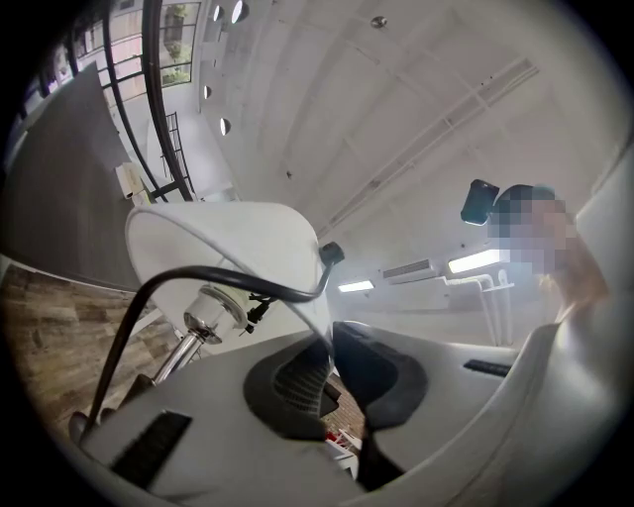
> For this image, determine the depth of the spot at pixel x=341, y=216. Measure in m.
Roughly 3.36 m from the viewpoint.
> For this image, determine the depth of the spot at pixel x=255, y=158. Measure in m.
Roughly 4.79 m from the viewpoint.
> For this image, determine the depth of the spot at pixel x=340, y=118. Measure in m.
Roughly 2.28 m from the viewpoint.
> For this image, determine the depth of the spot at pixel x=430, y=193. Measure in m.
Roughly 1.75 m from the viewpoint.
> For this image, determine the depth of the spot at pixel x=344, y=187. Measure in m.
Roughly 3.05 m from the viewpoint.
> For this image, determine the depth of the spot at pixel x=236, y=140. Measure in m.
Roughly 4.44 m from the viewpoint.
